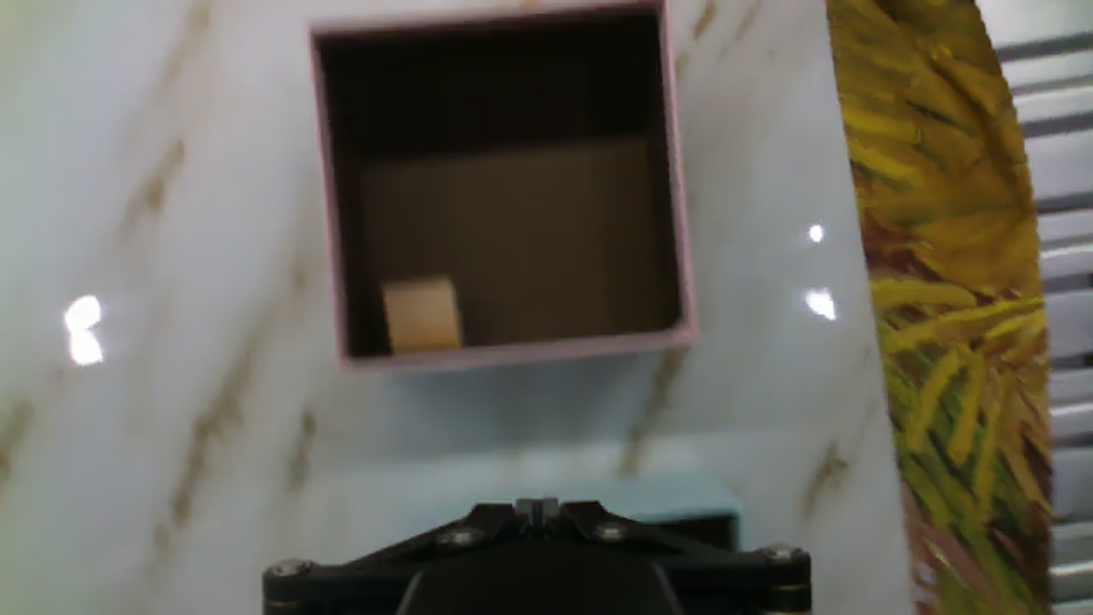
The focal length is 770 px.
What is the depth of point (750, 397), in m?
0.378
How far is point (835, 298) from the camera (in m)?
0.379
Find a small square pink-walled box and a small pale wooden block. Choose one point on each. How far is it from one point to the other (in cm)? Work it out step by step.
Small square pink-walled box: pixel (499, 125), depth: about 37.2 cm
Small pale wooden block: pixel (419, 299), depth: about 34.3 cm
Offset in the image plane: about 9.1 cm
Depth offset = 37.2 - 34.3 = 2.9 cm
Distance = sqrt(offset in the image plane^2 + depth offset^2) = sqrt(9.1^2 + 2.9^2) = 9.6 cm
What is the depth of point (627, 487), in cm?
37.1
